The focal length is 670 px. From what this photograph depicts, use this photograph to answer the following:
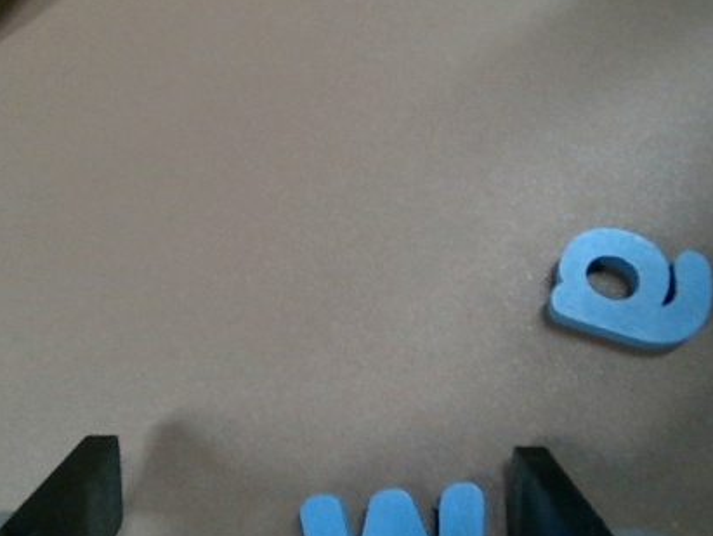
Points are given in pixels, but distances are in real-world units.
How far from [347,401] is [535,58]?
10.1 centimetres

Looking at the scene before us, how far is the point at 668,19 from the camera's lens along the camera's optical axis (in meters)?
0.173

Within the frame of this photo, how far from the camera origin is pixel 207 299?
0.169 m

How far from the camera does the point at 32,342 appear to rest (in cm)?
17.1

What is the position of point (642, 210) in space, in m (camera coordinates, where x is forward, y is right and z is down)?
(0.161, 0.069, -0.014)

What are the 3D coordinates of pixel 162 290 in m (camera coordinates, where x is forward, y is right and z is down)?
(0.171, -0.049, 0.005)

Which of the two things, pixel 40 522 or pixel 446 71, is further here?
pixel 446 71

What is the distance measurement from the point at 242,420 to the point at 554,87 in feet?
0.375

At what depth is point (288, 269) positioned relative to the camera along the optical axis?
0.168 metres

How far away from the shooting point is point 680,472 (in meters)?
0.145

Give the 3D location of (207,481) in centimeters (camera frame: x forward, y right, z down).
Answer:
(15.7, -3.4, 4.8)

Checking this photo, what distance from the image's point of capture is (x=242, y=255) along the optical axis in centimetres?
17.0

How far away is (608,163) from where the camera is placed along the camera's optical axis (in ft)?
0.541

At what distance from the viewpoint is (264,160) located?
0.177 m

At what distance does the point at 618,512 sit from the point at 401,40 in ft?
0.418

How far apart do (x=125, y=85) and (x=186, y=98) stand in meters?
0.019

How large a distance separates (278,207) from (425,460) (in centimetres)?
7.1

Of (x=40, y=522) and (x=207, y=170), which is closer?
(x=40, y=522)

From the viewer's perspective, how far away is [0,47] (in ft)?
0.646

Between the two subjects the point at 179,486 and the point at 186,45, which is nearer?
the point at 179,486

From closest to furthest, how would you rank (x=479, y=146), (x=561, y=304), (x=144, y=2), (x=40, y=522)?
(x=40, y=522) → (x=561, y=304) → (x=479, y=146) → (x=144, y=2)

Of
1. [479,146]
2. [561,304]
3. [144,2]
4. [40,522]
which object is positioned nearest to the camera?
[40,522]

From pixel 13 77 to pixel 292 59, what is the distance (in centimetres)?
8.4
